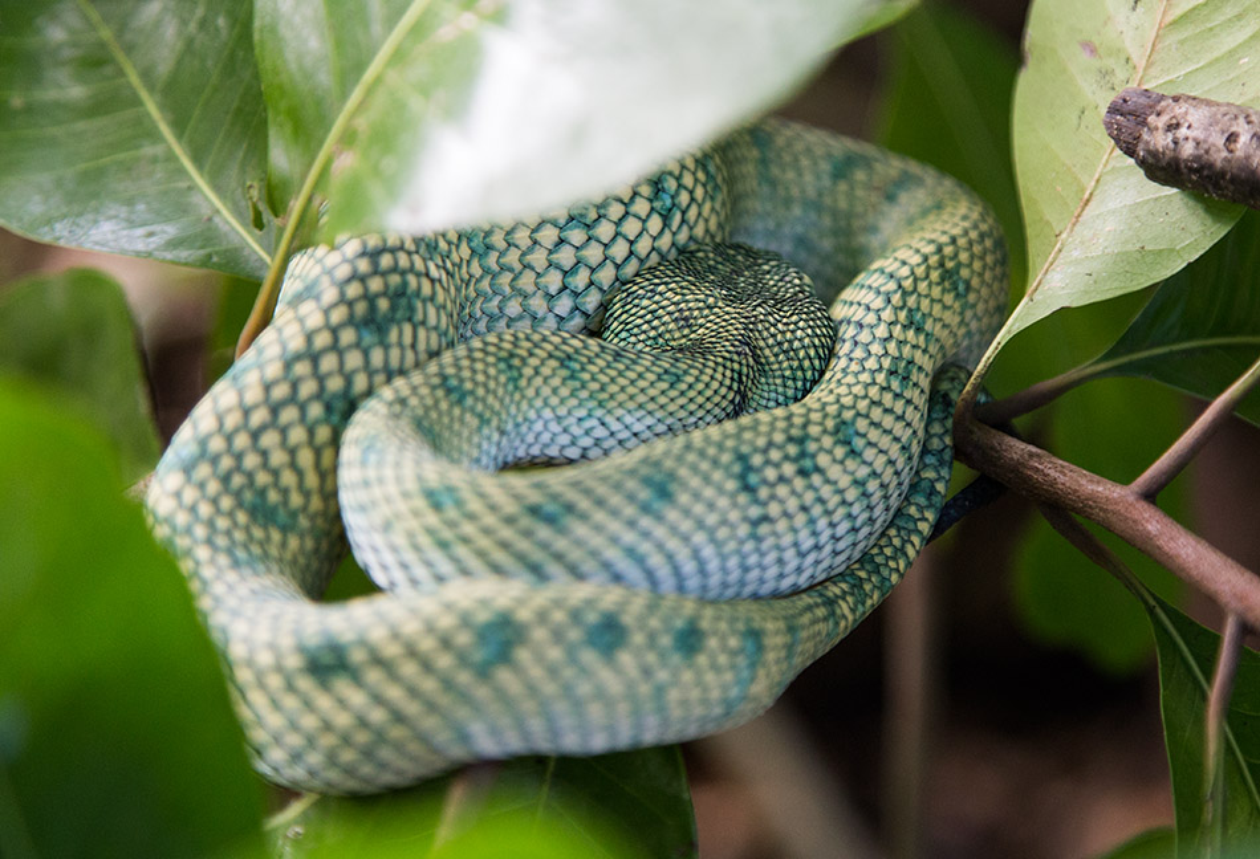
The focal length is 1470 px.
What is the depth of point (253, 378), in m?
0.26
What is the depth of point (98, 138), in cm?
29.7
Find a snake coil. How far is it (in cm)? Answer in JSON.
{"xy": [585, 538], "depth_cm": 24.0}
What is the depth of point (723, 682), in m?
0.23
